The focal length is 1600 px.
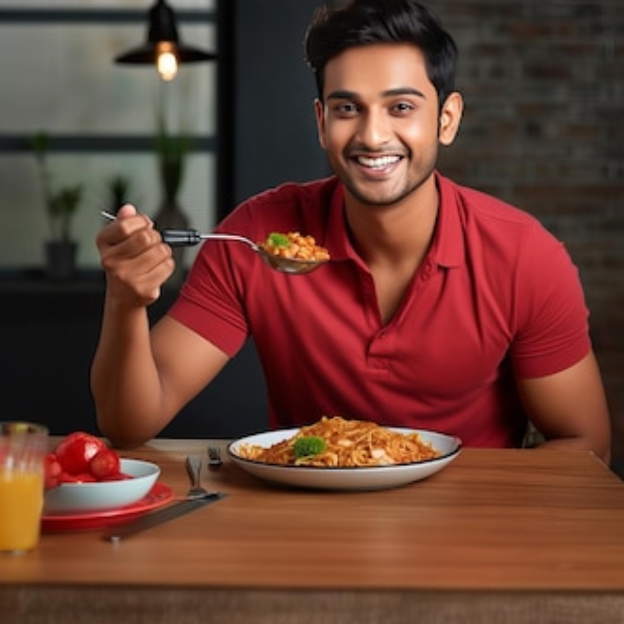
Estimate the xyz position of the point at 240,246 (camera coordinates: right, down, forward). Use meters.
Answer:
(-0.11, -0.10, 2.52)

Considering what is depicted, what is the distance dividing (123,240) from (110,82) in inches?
97.6

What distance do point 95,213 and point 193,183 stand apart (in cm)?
29

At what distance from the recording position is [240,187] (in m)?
4.23

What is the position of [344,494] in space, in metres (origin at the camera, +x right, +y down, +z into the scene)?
(0.04, 0.22, 1.97)

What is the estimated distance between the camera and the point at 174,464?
2164 millimetres

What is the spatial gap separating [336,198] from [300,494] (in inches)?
28.1

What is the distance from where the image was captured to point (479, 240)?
2.48m

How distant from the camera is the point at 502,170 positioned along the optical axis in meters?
4.70

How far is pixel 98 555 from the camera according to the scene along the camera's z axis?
1.68 meters

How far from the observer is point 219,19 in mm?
4325

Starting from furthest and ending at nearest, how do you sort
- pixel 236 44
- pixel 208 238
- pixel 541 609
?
pixel 236 44 > pixel 208 238 > pixel 541 609

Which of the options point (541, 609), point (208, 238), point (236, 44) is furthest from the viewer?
point (236, 44)

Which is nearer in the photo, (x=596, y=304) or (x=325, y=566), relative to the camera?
(x=325, y=566)

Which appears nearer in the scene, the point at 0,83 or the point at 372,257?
the point at 372,257

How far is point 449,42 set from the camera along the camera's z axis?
2468 millimetres

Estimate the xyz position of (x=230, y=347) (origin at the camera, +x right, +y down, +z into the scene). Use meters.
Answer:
(-0.13, 0.06, 2.52)

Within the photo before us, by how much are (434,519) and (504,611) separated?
283mm

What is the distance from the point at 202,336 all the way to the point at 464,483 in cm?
63

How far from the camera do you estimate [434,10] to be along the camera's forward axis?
463 cm

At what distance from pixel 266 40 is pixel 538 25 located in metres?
0.90

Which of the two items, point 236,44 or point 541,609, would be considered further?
point 236,44

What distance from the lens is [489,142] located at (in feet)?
15.4
